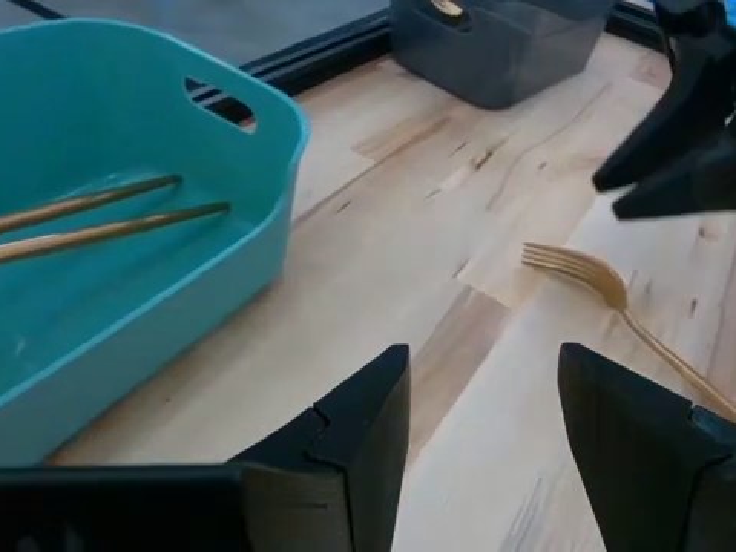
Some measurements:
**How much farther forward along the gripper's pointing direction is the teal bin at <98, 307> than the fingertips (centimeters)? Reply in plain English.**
Roughly 10.1 cm ahead of the tips.

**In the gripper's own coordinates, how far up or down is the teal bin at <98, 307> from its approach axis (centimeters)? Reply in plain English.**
It's 2.9 cm down in the gripper's frame.

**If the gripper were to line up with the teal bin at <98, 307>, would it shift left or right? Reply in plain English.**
Left, I think.

